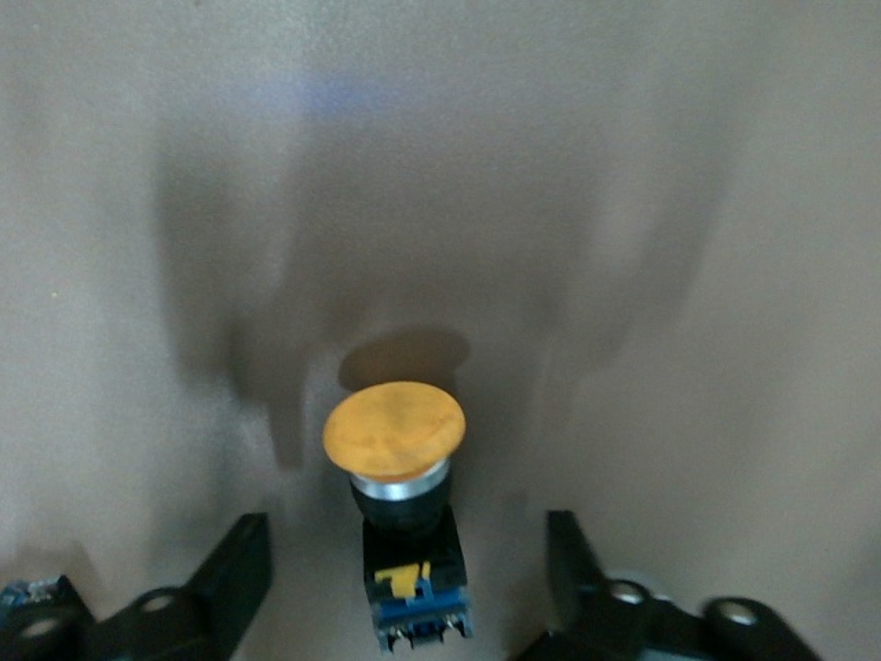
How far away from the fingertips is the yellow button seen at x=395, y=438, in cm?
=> 3.9
